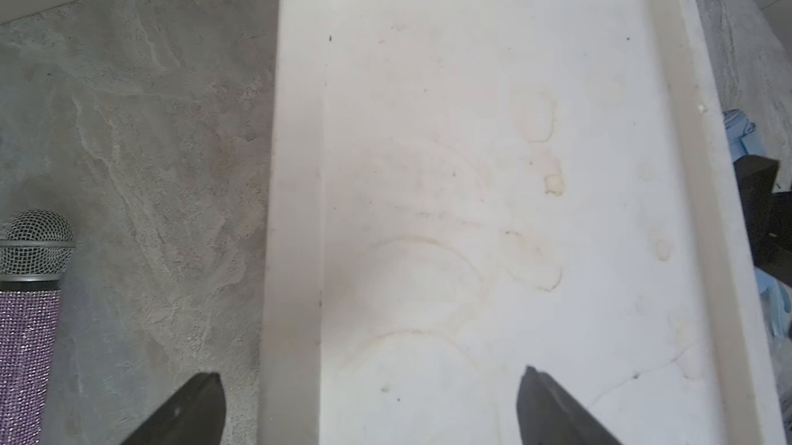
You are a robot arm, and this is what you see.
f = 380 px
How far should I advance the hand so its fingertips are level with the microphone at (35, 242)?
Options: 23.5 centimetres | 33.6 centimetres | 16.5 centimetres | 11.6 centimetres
16.5 centimetres
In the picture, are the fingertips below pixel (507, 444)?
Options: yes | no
no
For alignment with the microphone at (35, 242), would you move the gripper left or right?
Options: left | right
left
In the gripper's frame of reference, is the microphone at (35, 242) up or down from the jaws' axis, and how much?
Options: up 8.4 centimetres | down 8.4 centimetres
down 8.4 centimetres
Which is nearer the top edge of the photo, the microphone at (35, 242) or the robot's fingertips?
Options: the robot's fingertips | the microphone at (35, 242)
the microphone at (35, 242)
